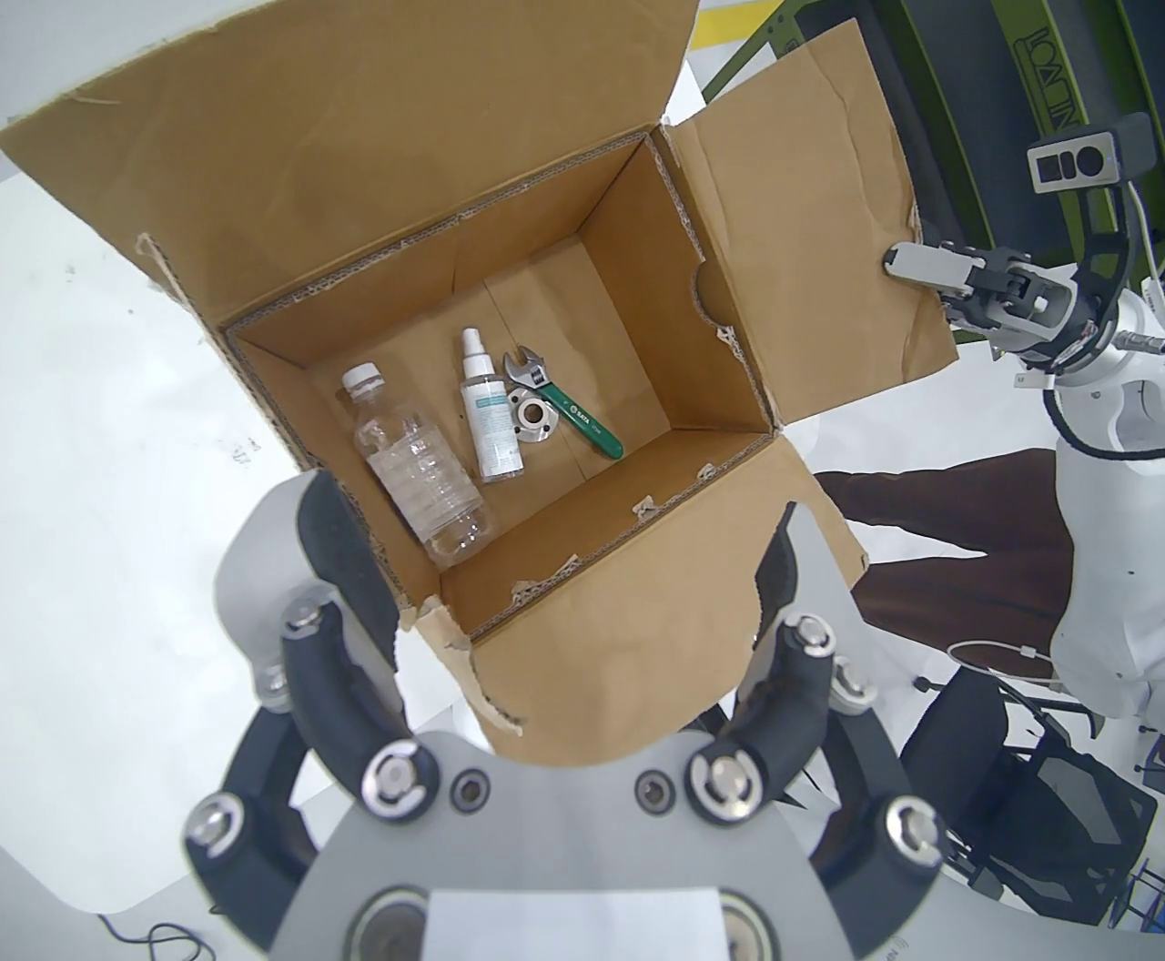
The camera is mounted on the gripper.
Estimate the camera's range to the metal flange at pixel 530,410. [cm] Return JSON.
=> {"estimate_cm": 42}
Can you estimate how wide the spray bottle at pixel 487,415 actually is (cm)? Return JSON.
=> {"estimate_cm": 4}
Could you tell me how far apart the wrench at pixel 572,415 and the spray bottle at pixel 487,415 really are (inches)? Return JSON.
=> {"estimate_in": 3}
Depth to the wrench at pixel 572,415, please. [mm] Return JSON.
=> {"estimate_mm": 420}
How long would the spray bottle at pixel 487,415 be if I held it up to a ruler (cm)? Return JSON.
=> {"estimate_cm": 13}
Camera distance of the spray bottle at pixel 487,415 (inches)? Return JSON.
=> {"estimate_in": 15}
